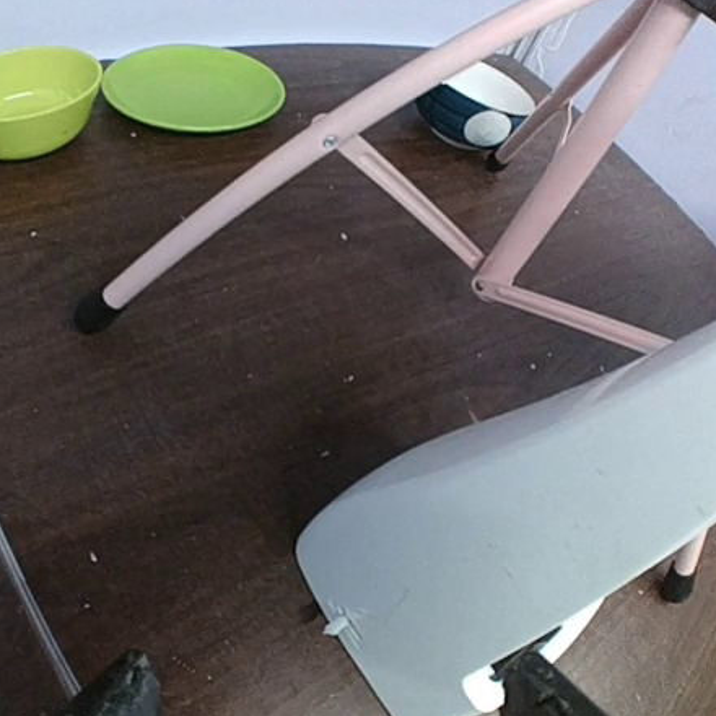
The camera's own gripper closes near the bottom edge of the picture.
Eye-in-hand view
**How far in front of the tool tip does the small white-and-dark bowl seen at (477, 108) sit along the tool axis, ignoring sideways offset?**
15.9 inches

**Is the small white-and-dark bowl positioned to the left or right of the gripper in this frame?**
right

